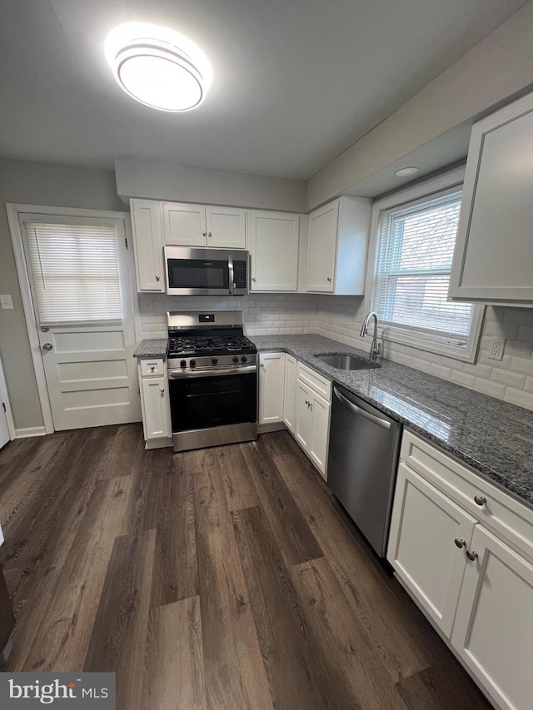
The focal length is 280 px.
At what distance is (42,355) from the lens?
2773mm

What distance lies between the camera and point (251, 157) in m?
2.30

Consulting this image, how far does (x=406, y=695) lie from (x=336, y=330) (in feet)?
8.38

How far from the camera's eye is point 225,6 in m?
1.03

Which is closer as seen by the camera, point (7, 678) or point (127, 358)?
point (7, 678)

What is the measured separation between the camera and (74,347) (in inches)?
113

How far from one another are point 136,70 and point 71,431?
10.1 feet

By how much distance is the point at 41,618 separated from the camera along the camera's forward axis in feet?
4.25

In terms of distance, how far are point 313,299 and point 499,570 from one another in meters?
2.86

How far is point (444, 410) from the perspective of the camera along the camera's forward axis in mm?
1383

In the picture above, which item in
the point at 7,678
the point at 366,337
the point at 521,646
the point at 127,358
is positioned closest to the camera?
the point at 521,646

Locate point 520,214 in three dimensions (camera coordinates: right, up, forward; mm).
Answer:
(1012, 560, 1106)

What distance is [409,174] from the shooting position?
186cm

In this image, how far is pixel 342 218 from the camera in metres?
2.39

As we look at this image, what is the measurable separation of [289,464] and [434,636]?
135 centimetres

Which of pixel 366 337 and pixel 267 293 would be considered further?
pixel 267 293

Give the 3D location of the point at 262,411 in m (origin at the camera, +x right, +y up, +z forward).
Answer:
(-0.04, -0.57, 2.81)

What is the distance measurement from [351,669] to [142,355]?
228 centimetres

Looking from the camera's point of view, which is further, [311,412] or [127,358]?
[127,358]

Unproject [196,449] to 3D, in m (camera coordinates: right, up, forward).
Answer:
(-0.67, -0.91, 2.67)

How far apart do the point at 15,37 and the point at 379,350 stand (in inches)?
107

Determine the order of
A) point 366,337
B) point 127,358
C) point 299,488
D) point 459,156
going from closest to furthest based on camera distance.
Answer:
point 459,156 → point 299,488 → point 366,337 → point 127,358

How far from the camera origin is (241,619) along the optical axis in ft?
4.29
